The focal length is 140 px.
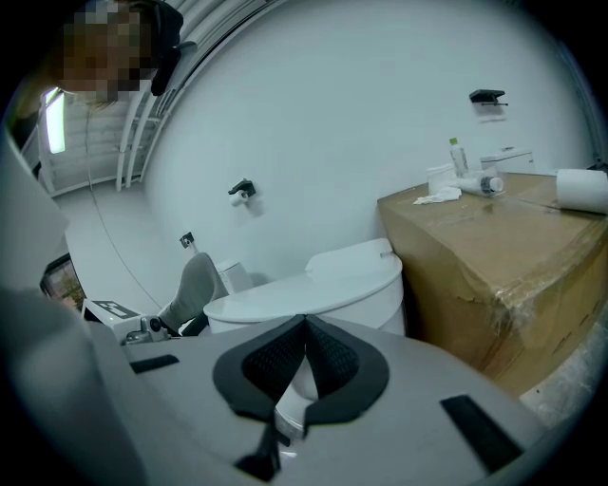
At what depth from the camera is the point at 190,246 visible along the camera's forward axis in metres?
1.531

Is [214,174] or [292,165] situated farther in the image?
[214,174]

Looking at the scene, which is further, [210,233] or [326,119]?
[210,233]

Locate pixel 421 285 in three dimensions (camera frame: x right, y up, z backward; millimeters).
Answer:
(245, -86, -250)

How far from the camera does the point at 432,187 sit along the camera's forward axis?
1.263 ft

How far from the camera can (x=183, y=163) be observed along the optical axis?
1101mm

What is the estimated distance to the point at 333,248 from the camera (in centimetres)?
93.8

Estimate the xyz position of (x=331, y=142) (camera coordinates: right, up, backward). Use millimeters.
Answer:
(143, 573, -701)

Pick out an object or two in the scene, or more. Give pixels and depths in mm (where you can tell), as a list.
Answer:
- tank (356,258): 576 mm
- paper roll (581,188)

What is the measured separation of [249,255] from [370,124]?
129.4cm

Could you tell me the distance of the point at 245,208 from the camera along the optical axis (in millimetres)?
1048

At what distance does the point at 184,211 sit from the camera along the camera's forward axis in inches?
52.70

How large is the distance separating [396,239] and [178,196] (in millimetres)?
2067

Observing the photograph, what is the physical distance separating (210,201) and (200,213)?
22.2 cm

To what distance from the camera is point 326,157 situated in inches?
29.16

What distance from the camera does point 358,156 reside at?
684mm

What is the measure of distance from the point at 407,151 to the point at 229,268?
135.4 centimetres

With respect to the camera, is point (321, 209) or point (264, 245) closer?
point (321, 209)
